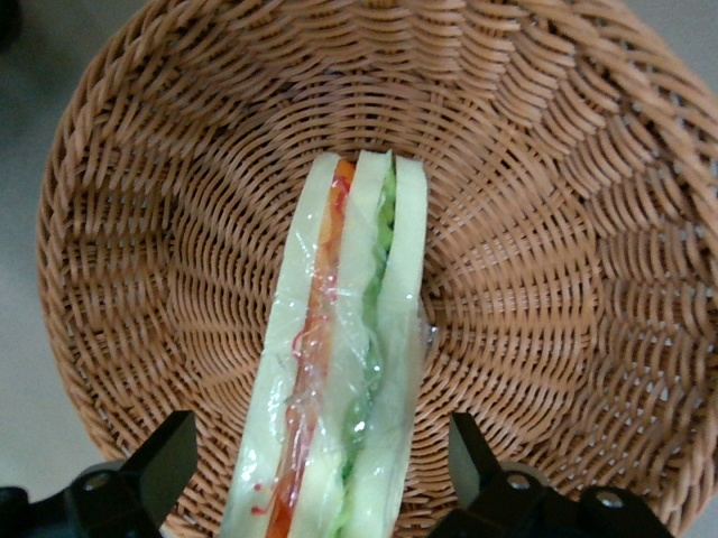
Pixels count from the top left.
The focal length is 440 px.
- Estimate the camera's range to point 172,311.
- Its depth is about 10 inches.
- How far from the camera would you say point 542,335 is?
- Somewhere near 8 inches.
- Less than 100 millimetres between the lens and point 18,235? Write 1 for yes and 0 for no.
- 0
